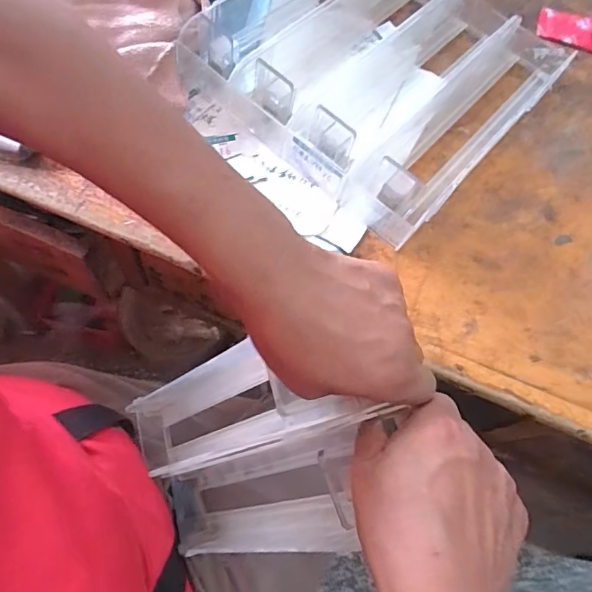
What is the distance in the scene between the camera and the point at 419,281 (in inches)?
15.48

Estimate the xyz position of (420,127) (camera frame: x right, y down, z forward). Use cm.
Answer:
(11.6, -15.9, 45.0)

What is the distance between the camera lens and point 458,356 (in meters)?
0.372

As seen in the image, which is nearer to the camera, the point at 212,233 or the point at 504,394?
the point at 212,233

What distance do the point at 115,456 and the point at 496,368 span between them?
303mm

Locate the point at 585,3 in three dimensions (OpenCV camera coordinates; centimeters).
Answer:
(35.1, -35.8, 59.0)

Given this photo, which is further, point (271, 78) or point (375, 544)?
point (271, 78)

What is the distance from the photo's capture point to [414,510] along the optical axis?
0.220 m

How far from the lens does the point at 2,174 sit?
0.377 meters

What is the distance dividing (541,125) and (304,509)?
42.3 cm

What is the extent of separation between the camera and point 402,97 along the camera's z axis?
47.6cm

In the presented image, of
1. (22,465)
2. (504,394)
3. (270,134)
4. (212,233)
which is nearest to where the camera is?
(212,233)

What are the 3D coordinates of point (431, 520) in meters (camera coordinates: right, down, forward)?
(0.058, 0.097, 0.216)

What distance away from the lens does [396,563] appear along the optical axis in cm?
21.1

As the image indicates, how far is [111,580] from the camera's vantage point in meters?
0.279

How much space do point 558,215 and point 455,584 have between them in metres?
0.345

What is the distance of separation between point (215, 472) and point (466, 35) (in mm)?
530

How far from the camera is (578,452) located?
456 mm

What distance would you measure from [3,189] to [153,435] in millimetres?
267

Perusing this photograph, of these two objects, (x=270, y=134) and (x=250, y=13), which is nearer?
(x=270, y=134)

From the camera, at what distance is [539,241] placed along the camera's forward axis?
42.5cm

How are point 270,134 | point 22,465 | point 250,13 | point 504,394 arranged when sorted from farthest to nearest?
point 250,13 > point 270,134 > point 504,394 > point 22,465

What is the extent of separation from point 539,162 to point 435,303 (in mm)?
192
